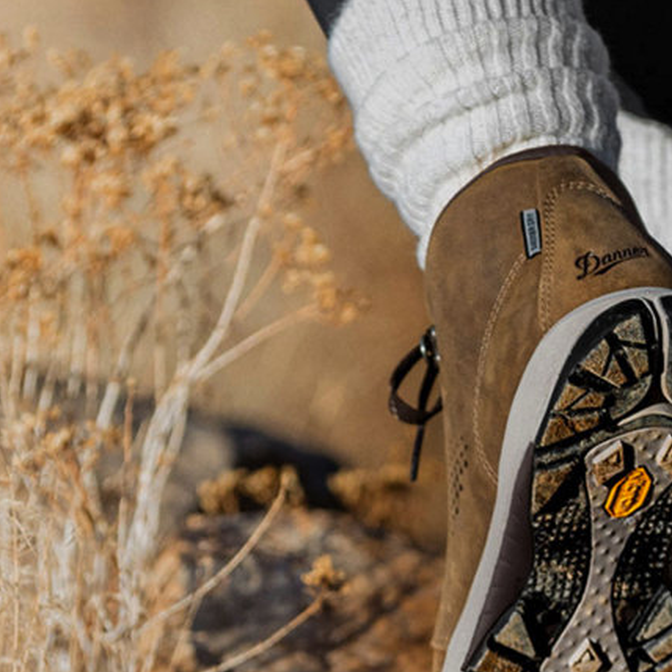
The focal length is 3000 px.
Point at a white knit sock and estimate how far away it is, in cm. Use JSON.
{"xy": [470, 66], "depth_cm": 125.3}
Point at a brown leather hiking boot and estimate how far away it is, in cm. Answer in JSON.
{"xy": [567, 493], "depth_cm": 122.8}
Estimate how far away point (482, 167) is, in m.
1.269
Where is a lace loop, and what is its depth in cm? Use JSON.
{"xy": [423, 393], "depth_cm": 137.6}
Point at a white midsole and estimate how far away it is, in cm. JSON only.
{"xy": [520, 487], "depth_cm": 122.3}
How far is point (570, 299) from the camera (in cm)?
121.7
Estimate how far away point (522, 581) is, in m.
1.248
